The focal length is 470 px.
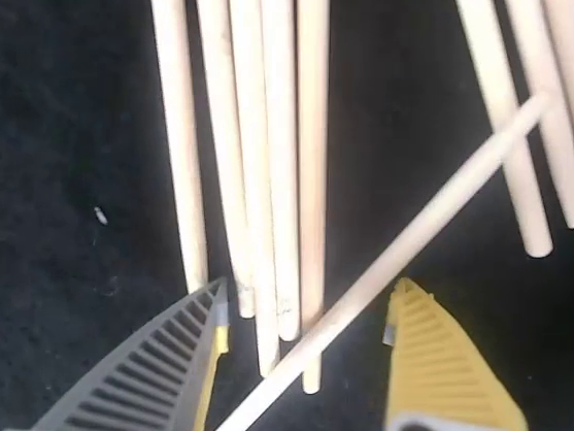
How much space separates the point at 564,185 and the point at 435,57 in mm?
43

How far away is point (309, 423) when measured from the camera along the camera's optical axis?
141 mm

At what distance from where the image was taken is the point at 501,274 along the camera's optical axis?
0.395ft

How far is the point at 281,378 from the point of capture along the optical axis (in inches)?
4.89

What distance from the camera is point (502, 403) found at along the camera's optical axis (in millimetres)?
84

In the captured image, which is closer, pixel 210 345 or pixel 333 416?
pixel 210 345

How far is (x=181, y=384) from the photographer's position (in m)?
0.09

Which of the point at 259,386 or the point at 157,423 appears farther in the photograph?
the point at 259,386

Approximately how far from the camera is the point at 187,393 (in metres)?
0.09

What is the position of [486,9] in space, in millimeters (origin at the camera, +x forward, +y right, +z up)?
(95, 40, 41)

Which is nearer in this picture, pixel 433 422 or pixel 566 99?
pixel 433 422

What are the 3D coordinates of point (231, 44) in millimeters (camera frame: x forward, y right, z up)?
(100, -12, 36)

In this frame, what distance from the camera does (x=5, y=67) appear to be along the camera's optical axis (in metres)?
0.10

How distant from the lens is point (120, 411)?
0.269ft

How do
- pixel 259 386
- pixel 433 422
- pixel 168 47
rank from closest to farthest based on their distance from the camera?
pixel 433 422 < pixel 168 47 < pixel 259 386

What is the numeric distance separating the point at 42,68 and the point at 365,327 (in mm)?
101

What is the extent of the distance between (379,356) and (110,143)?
0.295 ft

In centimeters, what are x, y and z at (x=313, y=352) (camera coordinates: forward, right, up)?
(12.1, 0.7, -3.5)

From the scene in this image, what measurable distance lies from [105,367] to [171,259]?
3.6 cm

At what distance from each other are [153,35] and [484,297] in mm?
102

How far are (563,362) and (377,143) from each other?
0.272 feet

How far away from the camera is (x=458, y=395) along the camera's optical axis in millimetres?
86

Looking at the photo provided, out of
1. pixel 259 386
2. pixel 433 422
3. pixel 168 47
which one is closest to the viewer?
pixel 433 422
